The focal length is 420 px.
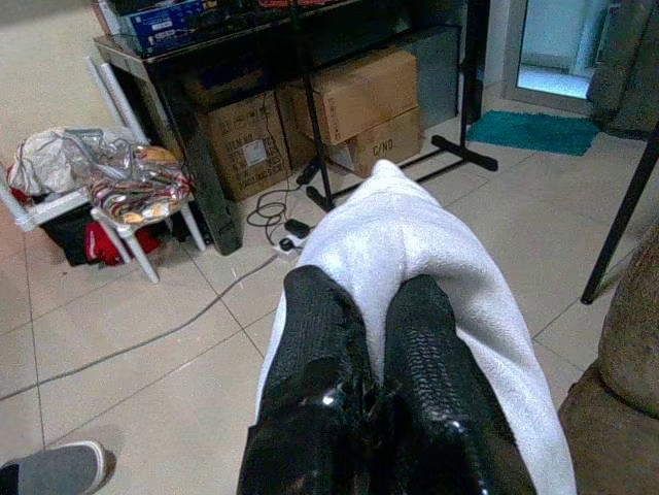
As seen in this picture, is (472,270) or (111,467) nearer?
(472,270)

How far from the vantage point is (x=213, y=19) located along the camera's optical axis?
4.217 feet

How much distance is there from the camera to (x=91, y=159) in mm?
1258

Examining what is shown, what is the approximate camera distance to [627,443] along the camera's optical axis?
49.4 cm

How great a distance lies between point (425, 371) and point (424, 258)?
0.030 m

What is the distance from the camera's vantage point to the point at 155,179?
1.262m

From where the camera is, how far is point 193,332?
1.224m

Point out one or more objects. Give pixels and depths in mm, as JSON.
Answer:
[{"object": "white fabric", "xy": [421, 241], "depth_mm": 88}]

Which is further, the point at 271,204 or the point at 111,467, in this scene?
the point at 271,204

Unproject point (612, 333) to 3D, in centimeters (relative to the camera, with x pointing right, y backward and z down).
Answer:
(32.8, -48.9, 10.6)

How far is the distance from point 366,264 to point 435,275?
17 millimetres

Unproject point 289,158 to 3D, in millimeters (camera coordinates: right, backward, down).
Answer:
(-175, -1754, -353)

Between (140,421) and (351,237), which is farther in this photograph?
(140,421)

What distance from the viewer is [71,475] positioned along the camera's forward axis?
92.3 centimetres

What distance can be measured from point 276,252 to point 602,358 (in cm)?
105.7

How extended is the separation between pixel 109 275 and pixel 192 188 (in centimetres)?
48.2

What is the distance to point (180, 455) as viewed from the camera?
0.955 m

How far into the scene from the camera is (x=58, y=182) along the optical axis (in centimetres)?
146.1
